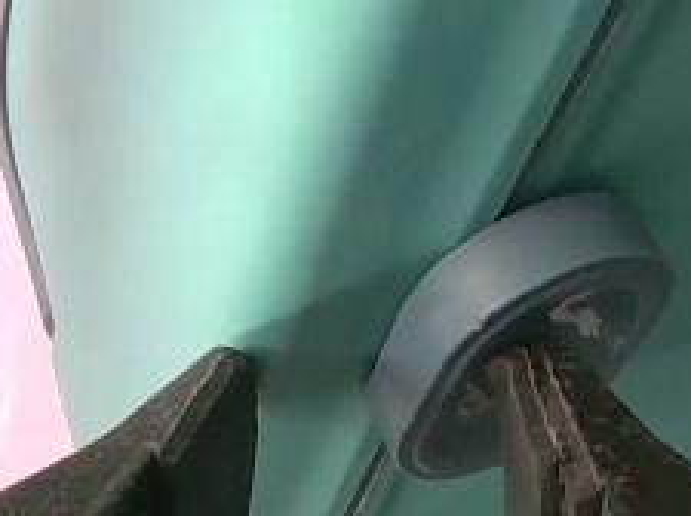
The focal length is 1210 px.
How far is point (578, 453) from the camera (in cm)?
10.5
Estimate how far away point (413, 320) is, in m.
0.145
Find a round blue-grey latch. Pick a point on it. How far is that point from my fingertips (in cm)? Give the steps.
Where the fingertips would meet: pixel (378, 369), depth: about 14.9 cm
Round blue-grey latch: pixel (520, 324), depth: about 14.1 cm
Ahead = object depth - fingertip depth = 14.1 - 14.9 = -0.8 cm
Right of the fingertips: about 1.7 cm
Down from the fingertips: about -0.6 cm
Total distance = sqrt(ahead^2 + right^2 + down^2) = sqrt((-0.8)^2 + 1.7^2 + (-0.6)^2) = 2.0 cm
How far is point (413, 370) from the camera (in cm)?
14.5
